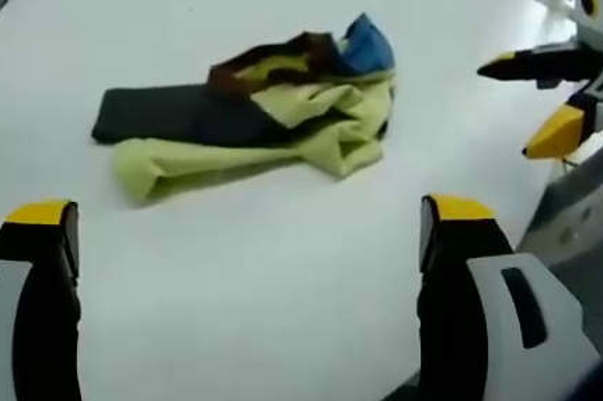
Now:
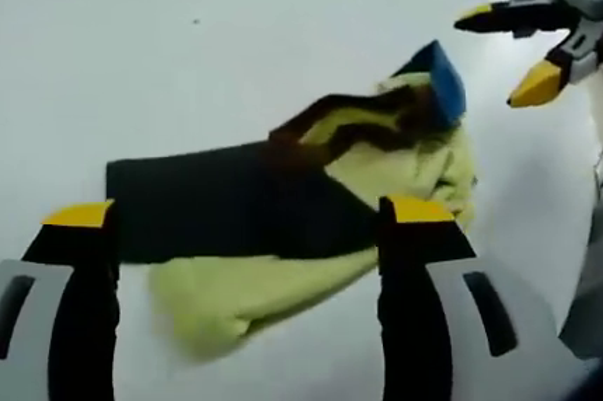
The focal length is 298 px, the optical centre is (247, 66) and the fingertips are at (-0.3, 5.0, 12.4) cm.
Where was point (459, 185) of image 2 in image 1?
[365, 122]
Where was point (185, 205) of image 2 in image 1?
[149, 112]
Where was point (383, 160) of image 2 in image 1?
[291, 90]
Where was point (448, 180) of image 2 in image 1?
[354, 115]
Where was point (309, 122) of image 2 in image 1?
[244, 65]
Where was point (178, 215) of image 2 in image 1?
[143, 117]
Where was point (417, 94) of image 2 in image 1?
[315, 41]
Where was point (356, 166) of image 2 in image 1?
[273, 94]
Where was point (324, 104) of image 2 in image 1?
[256, 53]
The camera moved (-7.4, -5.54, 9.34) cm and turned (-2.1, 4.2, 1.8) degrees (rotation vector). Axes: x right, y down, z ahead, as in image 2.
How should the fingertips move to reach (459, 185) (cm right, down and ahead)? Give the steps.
In image 1: (365, 122)
Lens distortion: too large to triangulate
Depth by eye ≈ 18.2 cm
Right of the camera ≈ 17.2 cm
Down from the camera ≈ 9.7 cm
Offset = (right, down, depth) − fingertips = (17.2, 9.7, 18.2) − (-0.3, 5.0, 12.4) = (17.5, 4.7, 5.8) cm
Between the fingers? no
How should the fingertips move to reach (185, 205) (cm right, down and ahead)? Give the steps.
In image 1: (149, 112)
Lens distortion: too large to triangulate
Depth by eye ≈ 18.6 cm
Right of the camera ≈ -4.2 cm
Down from the camera ≈ 9.5 cm
Offset = (right, down, depth) − fingertips = (-4.2, 9.5, 18.6) − (-0.3, 5.0, 12.4) = (-3.9, 4.5, 6.2) cm
Between the fingers? no
